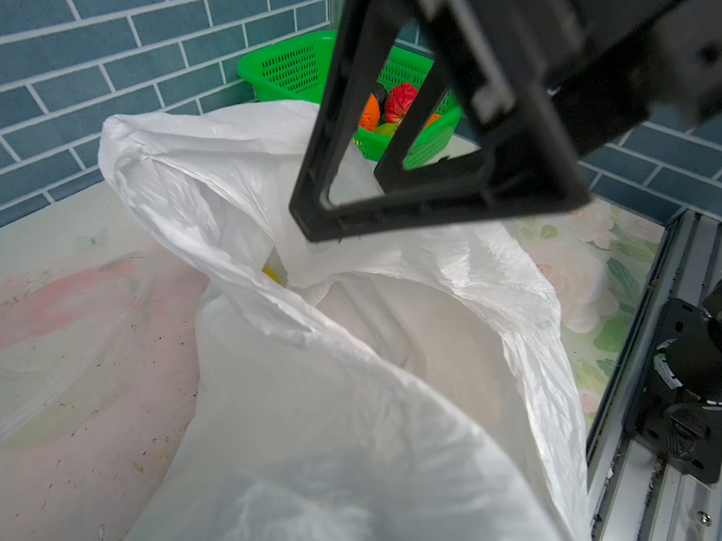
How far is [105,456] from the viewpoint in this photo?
263 mm

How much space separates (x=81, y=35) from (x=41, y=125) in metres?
0.126

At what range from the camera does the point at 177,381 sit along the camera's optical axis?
1.009 ft

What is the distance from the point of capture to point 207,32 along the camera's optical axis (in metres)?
0.565

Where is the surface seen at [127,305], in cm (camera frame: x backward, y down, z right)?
(-35.7, 3.8, -27.4)

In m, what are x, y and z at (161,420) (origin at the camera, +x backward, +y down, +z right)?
(-0.284, 0.133, -0.189)

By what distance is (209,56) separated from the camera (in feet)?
1.919

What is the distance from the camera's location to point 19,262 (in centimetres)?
38.5

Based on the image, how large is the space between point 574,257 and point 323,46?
590 mm

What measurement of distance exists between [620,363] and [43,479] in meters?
0.578

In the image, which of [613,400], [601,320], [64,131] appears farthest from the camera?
[64,131]

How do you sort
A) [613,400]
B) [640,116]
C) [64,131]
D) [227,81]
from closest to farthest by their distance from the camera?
[640,116]
[613,400]
[64,131]
[227,81]

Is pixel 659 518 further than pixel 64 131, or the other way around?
pixel 64 131

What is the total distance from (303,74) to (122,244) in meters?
0.476

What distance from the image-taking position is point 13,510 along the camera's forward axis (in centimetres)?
23.4

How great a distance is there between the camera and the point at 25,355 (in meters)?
0.313

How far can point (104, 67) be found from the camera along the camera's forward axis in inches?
18.50

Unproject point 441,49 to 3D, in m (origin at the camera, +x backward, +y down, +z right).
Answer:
(-0.062, -0.038, 0.015)

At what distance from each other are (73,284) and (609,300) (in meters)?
0.671

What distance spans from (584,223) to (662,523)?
373mm

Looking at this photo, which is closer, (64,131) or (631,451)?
(631,451)

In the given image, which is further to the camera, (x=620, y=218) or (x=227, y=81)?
(x=227, y=81)

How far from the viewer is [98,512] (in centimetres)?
23.8
